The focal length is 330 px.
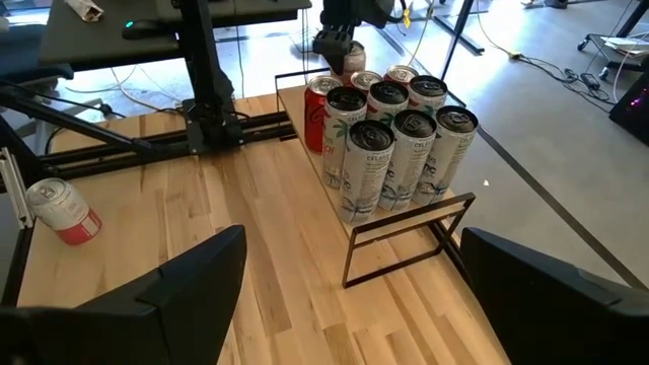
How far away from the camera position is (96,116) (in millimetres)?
2050

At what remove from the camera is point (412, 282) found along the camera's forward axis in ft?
1.943

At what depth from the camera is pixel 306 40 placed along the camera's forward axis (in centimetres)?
292.2

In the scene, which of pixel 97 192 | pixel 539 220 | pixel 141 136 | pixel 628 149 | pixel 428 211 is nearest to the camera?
pixel 428 211

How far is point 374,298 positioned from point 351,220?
177 millimetres

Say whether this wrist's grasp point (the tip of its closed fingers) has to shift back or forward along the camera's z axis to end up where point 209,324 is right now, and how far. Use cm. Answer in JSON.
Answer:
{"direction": "back", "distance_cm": 3.0}

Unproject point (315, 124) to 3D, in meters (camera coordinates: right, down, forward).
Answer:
(-0.025, -0.097, 0.544)

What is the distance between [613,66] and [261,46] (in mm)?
3036

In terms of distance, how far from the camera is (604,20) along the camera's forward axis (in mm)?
3685

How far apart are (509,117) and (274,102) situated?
2.103m

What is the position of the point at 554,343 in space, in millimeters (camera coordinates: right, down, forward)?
(48, 35, 70)

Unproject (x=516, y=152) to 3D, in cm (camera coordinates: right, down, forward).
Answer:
(121.4, -19.7, 214.1)

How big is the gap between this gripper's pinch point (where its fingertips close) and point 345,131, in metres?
0.347

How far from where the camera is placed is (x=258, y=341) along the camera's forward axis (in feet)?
1.675

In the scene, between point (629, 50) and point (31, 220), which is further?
point (629, 50)

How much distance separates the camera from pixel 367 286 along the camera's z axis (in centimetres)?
58.3

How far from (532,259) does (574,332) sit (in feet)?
0.063

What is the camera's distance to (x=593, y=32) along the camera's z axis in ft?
11.359

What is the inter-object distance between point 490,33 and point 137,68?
3246 millimetres

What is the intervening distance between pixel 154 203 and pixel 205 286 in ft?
2.236

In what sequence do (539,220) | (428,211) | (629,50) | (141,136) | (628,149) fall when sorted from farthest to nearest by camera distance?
(629,50) > (628,149) > (539,220) > (141,136) > (428,211)

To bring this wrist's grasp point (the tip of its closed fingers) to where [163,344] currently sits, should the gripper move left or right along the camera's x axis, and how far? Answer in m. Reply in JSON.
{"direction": "left", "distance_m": 0.042}

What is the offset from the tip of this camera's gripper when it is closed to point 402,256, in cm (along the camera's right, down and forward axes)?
(12.5, 12.1, 51.8)

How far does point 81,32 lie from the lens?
967 mm

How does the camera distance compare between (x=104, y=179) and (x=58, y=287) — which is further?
(x=104, y=179)

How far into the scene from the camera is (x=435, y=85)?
47.2cm

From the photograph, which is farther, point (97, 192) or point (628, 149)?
point (628, 149)
